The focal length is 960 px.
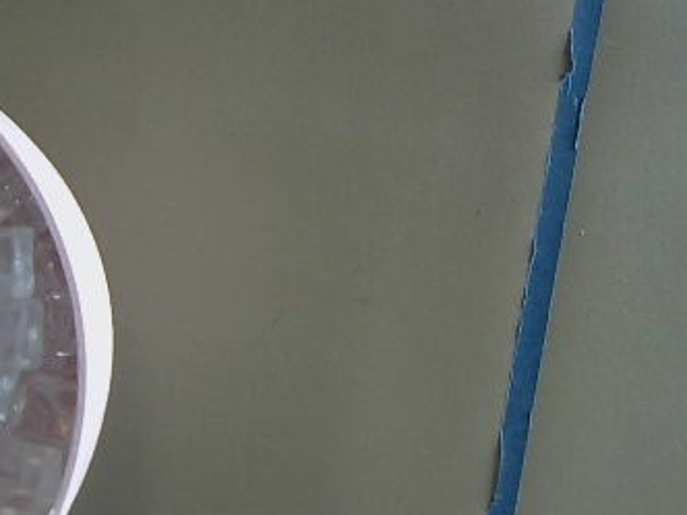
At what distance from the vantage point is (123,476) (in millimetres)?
372

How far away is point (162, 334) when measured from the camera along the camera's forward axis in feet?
1.20

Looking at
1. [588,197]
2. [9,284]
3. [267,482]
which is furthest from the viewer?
[267,482]

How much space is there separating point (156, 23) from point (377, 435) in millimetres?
172

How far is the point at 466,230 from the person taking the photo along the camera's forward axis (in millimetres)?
349

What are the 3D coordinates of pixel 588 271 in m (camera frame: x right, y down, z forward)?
(0.090, 0.006, 0.345)

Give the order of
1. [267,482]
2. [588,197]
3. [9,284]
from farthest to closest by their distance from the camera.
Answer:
[267,482] → [588,197] → [9,284]

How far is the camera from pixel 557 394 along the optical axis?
35.1 centimetres

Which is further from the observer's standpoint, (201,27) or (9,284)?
(201,27)

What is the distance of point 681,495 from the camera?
1.144ft

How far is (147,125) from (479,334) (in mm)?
144

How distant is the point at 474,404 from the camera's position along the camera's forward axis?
0.35 meters

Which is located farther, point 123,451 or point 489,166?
point 123,451

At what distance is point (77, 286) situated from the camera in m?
0.27

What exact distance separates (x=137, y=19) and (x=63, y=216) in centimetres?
10.3

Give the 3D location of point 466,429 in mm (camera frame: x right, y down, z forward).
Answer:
(46, 63, 356)

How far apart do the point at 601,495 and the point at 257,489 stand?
12.7 centimetres

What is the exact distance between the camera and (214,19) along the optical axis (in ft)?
1.16

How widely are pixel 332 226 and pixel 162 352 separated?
0.08 m

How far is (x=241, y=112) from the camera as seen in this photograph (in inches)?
13.98

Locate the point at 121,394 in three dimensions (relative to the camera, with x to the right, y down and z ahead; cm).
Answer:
(-8.1, 5.0, 36.9)

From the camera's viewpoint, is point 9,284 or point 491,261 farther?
point 491,261

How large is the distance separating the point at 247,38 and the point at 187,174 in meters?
0.06
